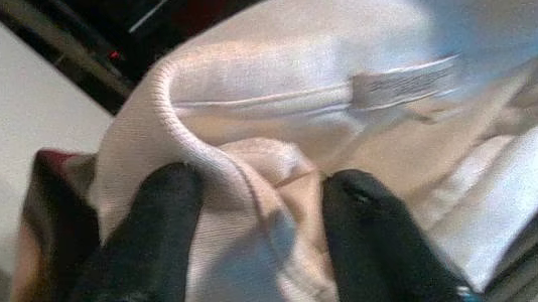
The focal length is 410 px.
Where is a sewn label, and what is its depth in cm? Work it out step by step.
Position in the image: (408, 84)
Edge pixels: (403, 67), (410, 101)
Size in pixels = √((410 - 403)² + (101 - 67)²) = 35 px
Actual size ≈ 1.1 cm
Depth = focal length · actual size / size in pixels = 410 · 1.1 / 35 = 12.9 cm
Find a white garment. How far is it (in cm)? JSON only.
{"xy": [247, 104], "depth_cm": 11.0}
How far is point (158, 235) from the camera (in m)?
0.072
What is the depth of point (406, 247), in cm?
6.8
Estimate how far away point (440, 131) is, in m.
0.132
